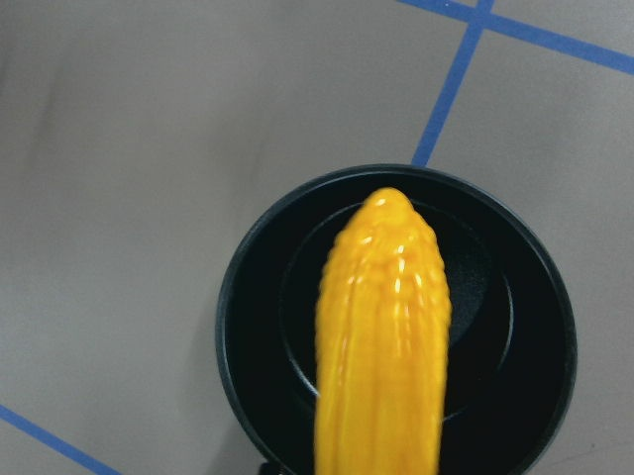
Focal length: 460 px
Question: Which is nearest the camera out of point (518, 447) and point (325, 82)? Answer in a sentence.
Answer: Between point (325, 82) and point (518, 447), the nearer to the camera turns out to be point (518, 447).

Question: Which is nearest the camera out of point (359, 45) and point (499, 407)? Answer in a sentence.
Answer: Between point (499, 407) and point (359, 45), the nearer to the camera turns out to be point (499, 407).

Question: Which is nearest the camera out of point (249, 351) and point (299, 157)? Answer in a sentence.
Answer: Between point (299, 157) and point (249, 351), the nearer to the camera turns out to be point (249, 351).

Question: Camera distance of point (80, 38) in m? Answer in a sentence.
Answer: Point (80, 38) has a depth from the camera of 0.356 meters.

